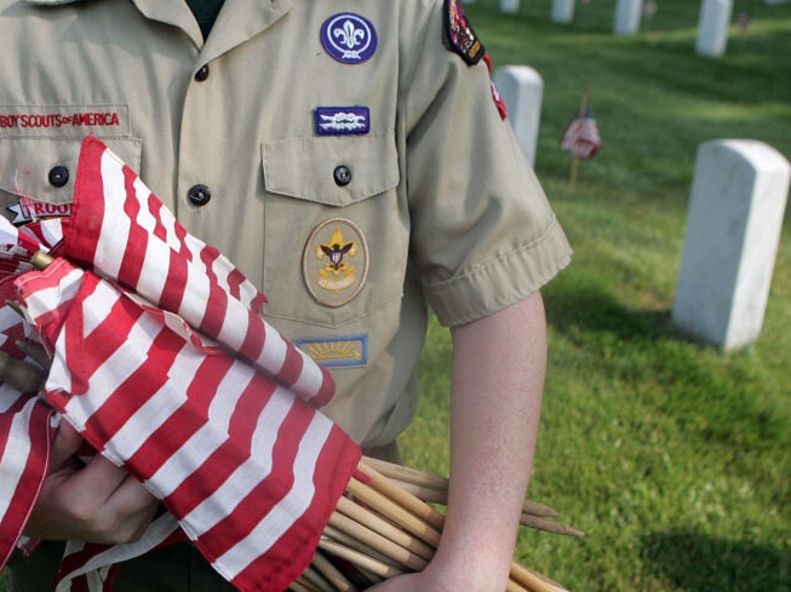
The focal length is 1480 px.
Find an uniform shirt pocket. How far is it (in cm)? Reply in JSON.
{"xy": [332, 229], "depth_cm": 117.3}
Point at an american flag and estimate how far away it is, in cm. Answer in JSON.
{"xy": [175, 269], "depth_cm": 104.3}
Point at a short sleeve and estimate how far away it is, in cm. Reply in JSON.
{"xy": [470, 183], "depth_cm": 113.0}
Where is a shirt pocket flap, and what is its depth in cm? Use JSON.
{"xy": [44, 160], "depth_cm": 117.2}
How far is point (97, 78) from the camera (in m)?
1.165
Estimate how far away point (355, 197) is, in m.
1.161
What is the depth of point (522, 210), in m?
1.140
